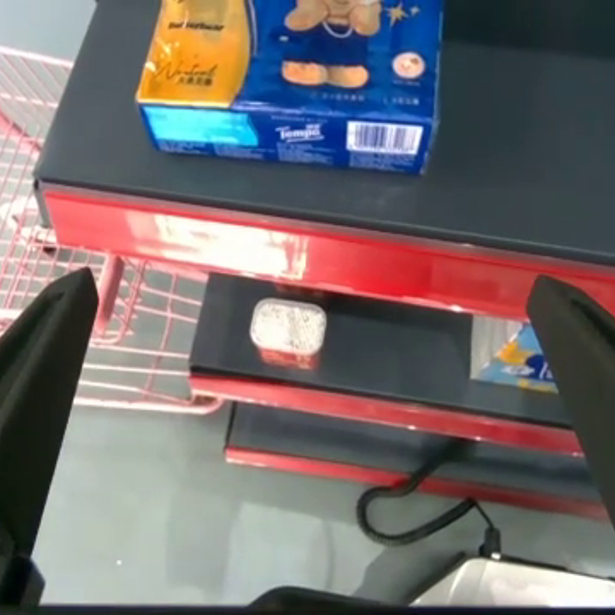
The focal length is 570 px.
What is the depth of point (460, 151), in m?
0.340
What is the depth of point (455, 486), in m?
1.094
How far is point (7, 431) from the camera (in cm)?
8.7
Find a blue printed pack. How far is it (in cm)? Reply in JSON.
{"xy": [515, 356], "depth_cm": 60.5}
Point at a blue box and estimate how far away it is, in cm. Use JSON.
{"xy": [292, 69], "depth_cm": 30.5}
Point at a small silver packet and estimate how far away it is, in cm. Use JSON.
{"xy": [287, 330], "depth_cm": 67.8}
